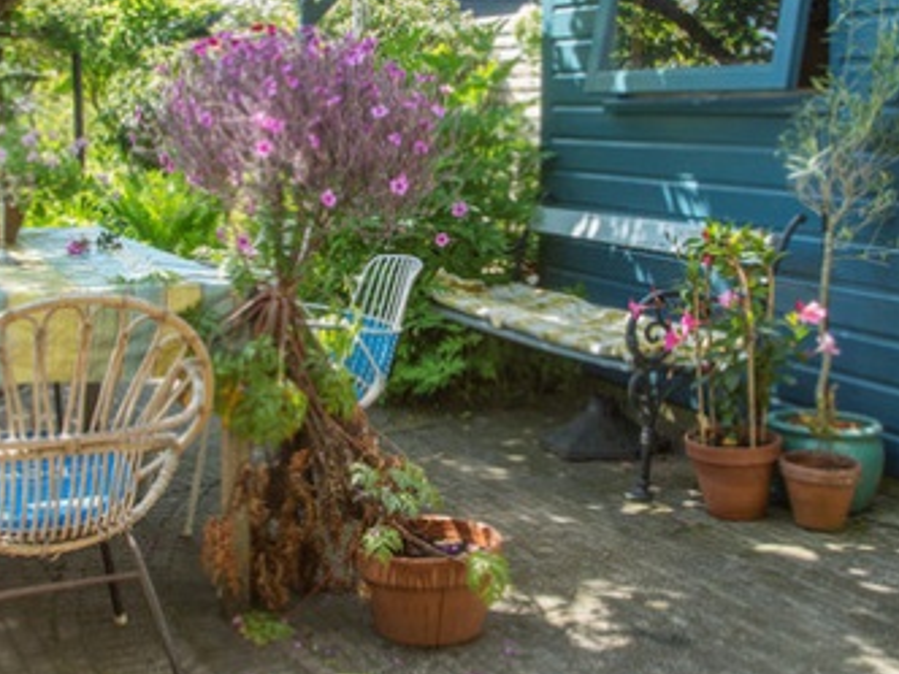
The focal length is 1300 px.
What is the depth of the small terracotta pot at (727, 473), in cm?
426.6
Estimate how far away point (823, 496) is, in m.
4.15
